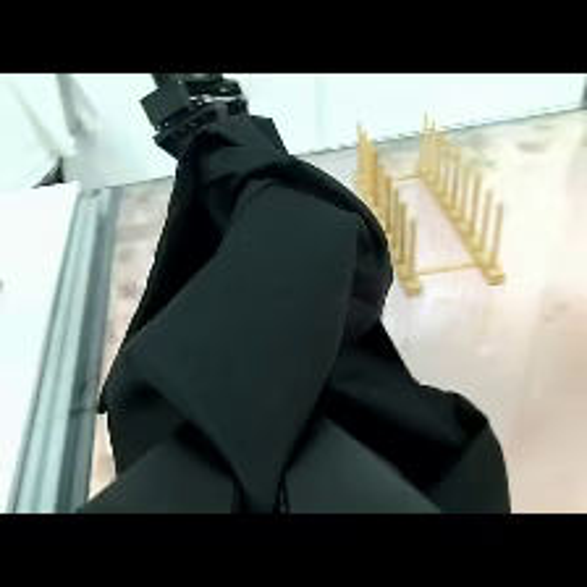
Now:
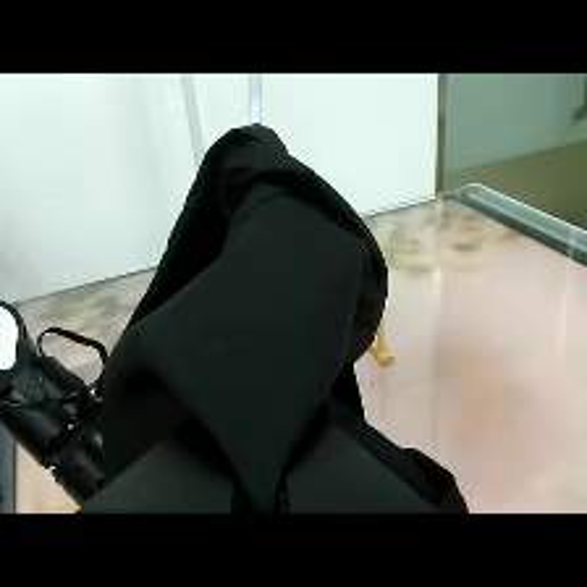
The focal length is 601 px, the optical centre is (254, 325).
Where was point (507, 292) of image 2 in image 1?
out of view
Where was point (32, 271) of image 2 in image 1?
[130, 156]
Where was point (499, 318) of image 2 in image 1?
out of view
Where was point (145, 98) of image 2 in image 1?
out of view
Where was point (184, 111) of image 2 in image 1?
out of view
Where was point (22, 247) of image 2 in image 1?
[121, 130]
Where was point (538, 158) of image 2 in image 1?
out of view
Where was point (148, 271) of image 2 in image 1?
hidden
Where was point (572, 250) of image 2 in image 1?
out of view
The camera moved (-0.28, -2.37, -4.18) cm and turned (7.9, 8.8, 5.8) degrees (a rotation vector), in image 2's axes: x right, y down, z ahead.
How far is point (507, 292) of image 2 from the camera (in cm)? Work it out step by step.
Match in image 1: out of view, so can't triangulate
Depth ≈ 86.4 cm
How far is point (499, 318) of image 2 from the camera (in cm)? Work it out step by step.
Match in image 1: out of view, so can't triangulate
Depth ≈ 80.4 cm
